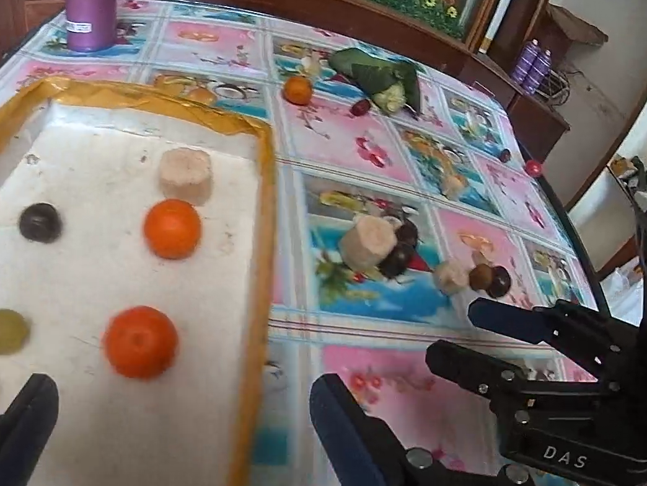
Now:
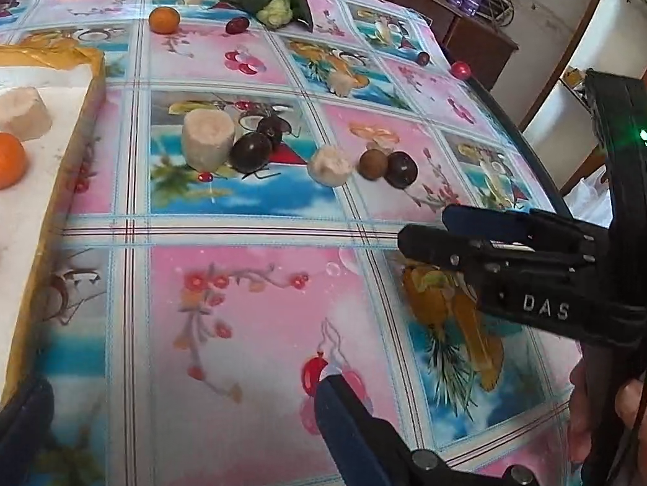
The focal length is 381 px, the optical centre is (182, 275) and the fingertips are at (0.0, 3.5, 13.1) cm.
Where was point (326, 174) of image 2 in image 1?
[450, 286]
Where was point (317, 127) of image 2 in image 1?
[438, 234]
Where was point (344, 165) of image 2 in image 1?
[463, 278]
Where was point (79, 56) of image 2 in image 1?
[243, 124]
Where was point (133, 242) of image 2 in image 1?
[308, 338]
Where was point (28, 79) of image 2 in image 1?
[182, 134]
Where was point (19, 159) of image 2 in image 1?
[196, 232]
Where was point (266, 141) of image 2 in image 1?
[411, 251]
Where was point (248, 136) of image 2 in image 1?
[398, 246]
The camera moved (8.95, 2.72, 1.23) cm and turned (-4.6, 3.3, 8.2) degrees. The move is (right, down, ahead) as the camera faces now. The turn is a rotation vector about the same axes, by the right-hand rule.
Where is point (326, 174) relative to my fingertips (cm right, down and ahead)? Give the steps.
In image 1: (450, 286)
Lens distortion: too large to triangulate
Estimated depth: about 23.2 cm
Right of the camera: about 9.5 cm
Down from the camera: about -6.7 cm
Offset = (right, down, depth) - fingertips = (9.5, -6.7, 23.2) - (0.0, 3.5, 13.1) = (9.5, -10.2, 10.1) cm
If I closed now, would that point be between the fingertips? no
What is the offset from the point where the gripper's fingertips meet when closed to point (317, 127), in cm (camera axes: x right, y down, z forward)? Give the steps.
In image 1: (438, 234)
Lens distortion: too large to triangulate
Estimated depth: about 27.1 cm
Right of the camera: about 10.7 cm
Down from the camera: about -11.7 cm
Offset = (right, down, depth) - fingertips = (10.7, -11.7, 27.1) - (0.0, 3.5, 13.1) = (10.7, -15.2, 14.0) cm
If I closed now, would that point be between the fingertips? no
